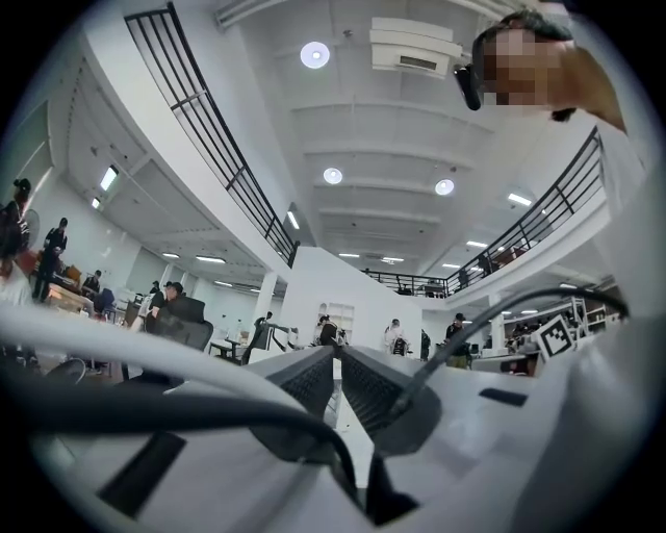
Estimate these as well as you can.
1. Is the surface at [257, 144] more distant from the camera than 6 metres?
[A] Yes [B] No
B
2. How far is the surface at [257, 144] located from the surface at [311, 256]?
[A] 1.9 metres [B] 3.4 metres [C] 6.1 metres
B
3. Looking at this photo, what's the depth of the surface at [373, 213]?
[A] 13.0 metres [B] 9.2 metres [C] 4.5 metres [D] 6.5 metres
D
